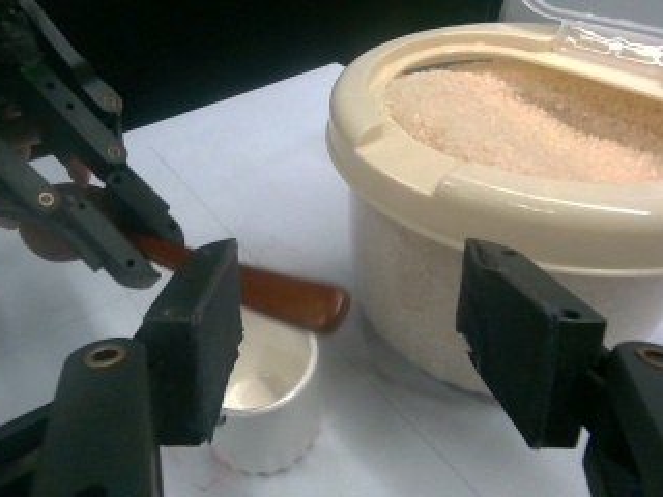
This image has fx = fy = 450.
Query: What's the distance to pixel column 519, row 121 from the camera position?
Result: 23.6 cm
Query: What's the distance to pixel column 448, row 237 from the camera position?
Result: 16.5 cm
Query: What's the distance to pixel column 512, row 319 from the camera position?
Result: 8.1 cm
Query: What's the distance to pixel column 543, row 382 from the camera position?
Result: 7.4 cm
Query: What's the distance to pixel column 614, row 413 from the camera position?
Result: 6.6 cm
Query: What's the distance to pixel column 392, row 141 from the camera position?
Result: 18.7 cm
